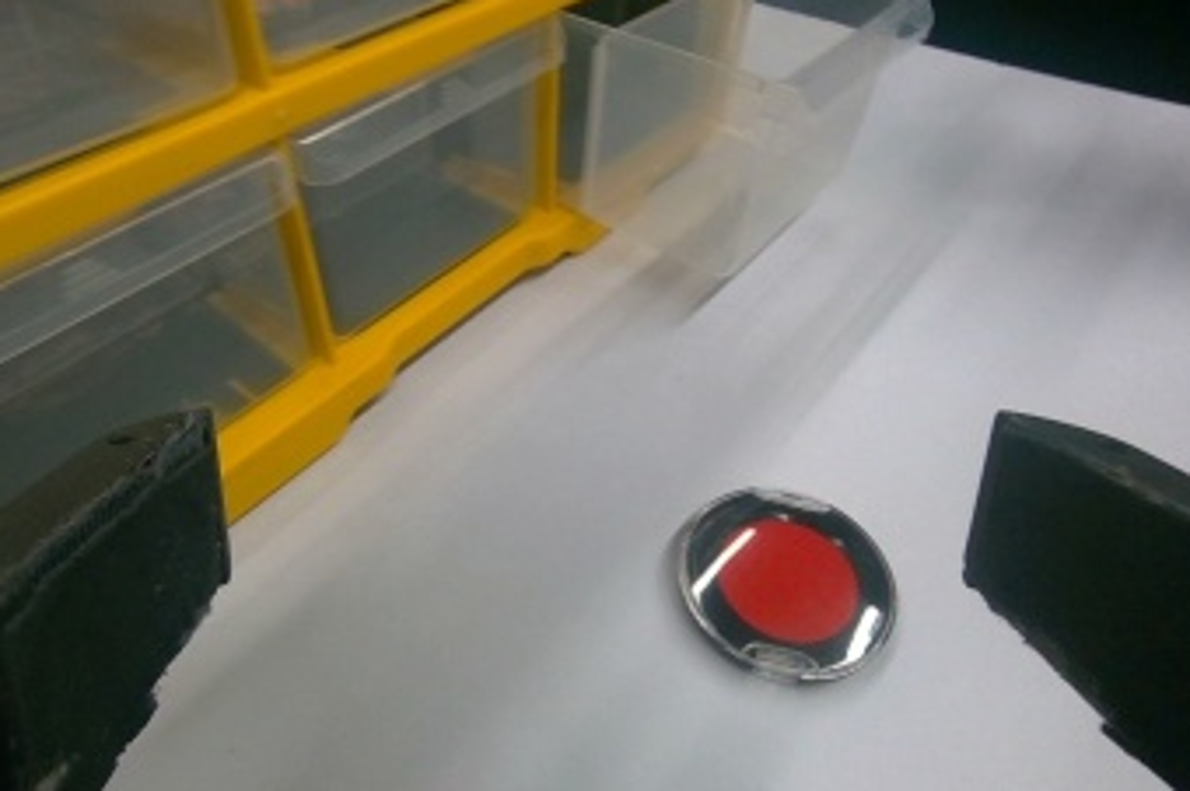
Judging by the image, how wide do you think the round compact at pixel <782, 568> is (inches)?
2.5 inches
